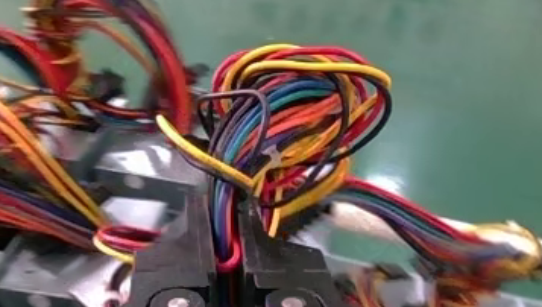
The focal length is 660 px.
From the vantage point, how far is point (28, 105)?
0.396m

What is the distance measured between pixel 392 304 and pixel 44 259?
236 millimetres

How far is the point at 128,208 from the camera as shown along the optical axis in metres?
0.377

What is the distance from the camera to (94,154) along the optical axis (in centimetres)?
42.0

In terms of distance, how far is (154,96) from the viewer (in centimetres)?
43.8

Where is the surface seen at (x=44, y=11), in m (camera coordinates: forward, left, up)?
(0.409, 0.142, 0.089)

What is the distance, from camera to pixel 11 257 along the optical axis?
32.4 cm

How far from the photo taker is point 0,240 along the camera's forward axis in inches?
13.32

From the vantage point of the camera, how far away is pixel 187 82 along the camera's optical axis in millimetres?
436

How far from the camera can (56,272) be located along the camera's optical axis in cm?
32.2

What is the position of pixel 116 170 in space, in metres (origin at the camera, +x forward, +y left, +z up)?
(0.413, 0.099, -0.011)

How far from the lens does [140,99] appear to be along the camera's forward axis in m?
0.456

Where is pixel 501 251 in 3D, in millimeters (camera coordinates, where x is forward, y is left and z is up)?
(404, -132, -58)
